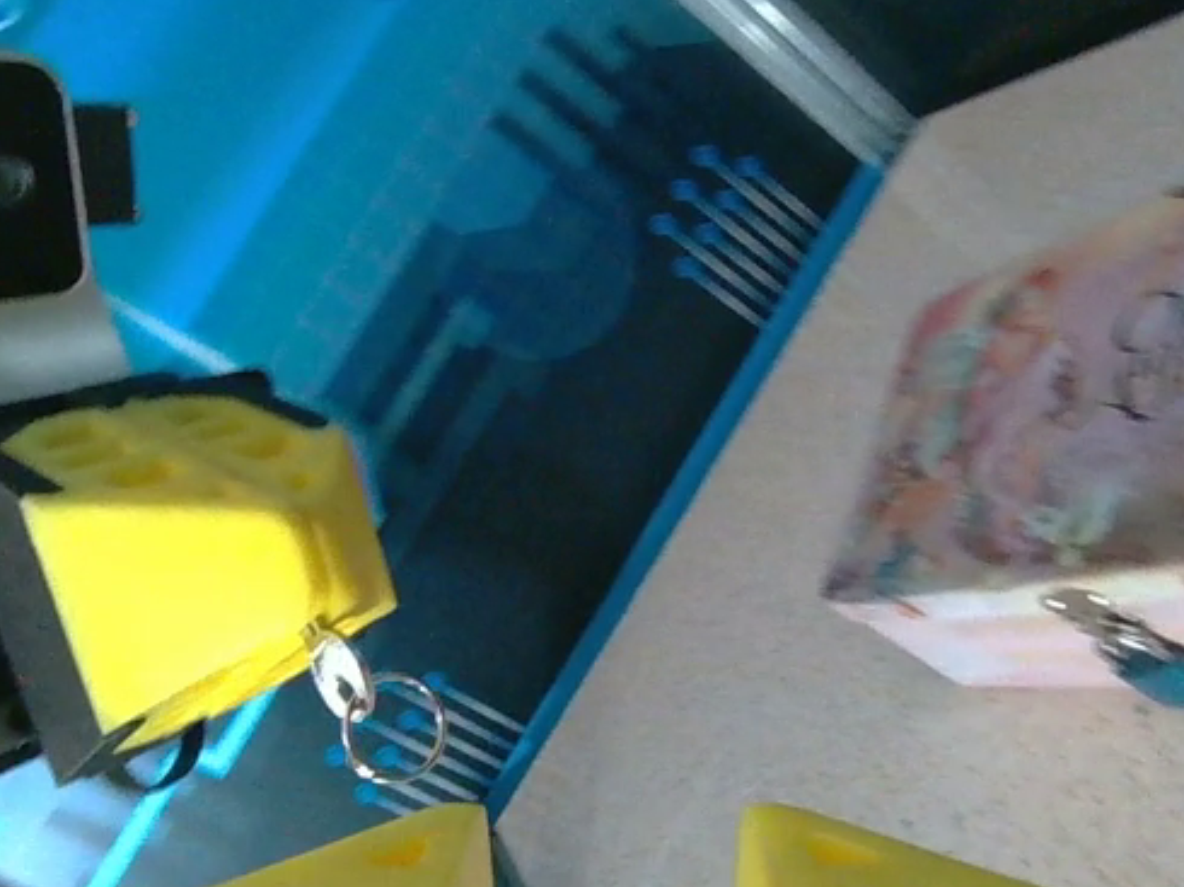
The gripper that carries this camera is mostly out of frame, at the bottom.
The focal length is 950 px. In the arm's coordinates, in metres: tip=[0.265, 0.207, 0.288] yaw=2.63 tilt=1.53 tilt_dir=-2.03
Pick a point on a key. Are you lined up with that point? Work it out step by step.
Key: pixel (334, 670)
Where the gripper would land if lowered vertically: below the image
Error right in the image ≈ -0.033 m
Error up in the image ≈ 0.041 m
Image right, in the arm's axes = (cos(yaw), sin(yaw)) = (cos(2.63), sin(2.63)) = (-0.872, 0.490)
Image up, in the arm's axes = (-sin(yaw), cos(yaw)) = (-0.490, -0.872)
Move = error right × image right + error up × image up = -0.033 × (-0.872, 0.490) + 0.041 × (-0.490, -0.872) = (0.009, -0.052) m
Goal = tip + move = (0.265, 0.207) + (0.009, -0.052) = (0.274, 0.155) m
Length of the move = √(0.009² + (-0.052)²) = 0.053 m
Lined up (within 0.02 m)? 0.053 ≥ 0.02, so no
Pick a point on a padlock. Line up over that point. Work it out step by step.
Padlock: pixel (1146, 661)
Where the gripper would land if lowered vertically: below the image
Error right in the image ≈ 0.014 m
Error up in the image ≈ 0.190 m
Image right, in the arm's axes = (cos(yaw), sin(yaw)) = (cos(2.63), sin(2.63)) = (-0.872, 0.490)
Image up, in the arm's axes = (-sin(yaw), cos(yaw)) = (-0.490, -0.872)
Move = error right × image right + error up × image up = 0.014 × (-0.872, 0.490) + 0.190 × (-0.490, -0.872) = (-0.105, -0.159) m
Goal = tip + move = (0.265, 0.207) + (-0.105, -0.159) = (0.160, 0.048) m
Length of the move = √((-0.105)² + (-0.159)²) = 0.191 m
Lined up to begin with (within 0.02 m)? 0.191 ≥ 0.02, so no
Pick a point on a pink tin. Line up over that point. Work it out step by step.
Pink tin: pixel (1127, 426)
Where the gripper would land if lowered vertically: below the image
Error right in the image ≈ 0.063 m
Error up in the image ≈ 0.233 m
Image right, in the arm's axes = (cos(yaw), sin(yaw)) = (cos(2.63), sin(2.63)) = (-0.872, 0.490)
Image up, in the arm's axes = (-sin(yaw), cos(yaw)) = (-0.490, -0.872)
Move = error right × image right + error up × image up = 0.063 × (-0.872, 0.490) + 0.233 × (-0.490, -0.872) = (-0.169, -0.172) m
Goal = tip + move = (0.265, 0.207) + (-0.169, -0.172) = (0.096, 0.035) m
Length of the move = √((-0.169)² + (-0.172)²) = 0.241 m
Lined up to begin with (within 0.02 m)? 0.241 ≥ 0.02, so no
